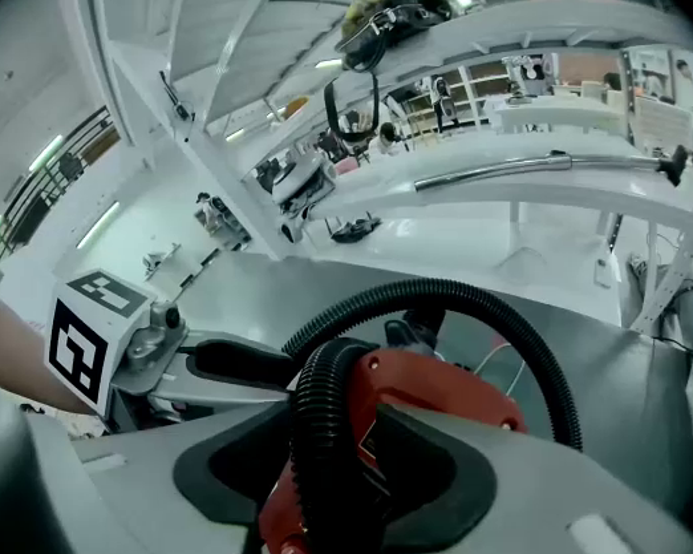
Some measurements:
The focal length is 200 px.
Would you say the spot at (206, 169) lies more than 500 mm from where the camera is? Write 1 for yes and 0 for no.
1
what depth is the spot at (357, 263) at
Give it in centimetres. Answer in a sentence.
The estimated depth of the spot at (357, 263) from the camera is 111.8 cm.
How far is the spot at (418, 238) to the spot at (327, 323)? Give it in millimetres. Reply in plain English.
Straight-line distance, the spot at (418, 238) to the spot at (327, 323): 1138 mm.
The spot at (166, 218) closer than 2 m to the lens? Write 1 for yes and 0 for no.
0
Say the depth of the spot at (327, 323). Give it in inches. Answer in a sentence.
In this image, the depth of the spot at (327, 323) is roughly 8.4 in.
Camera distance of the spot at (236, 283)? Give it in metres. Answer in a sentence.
From the lens, the spot at (236, 283) is about 1.903 m away.
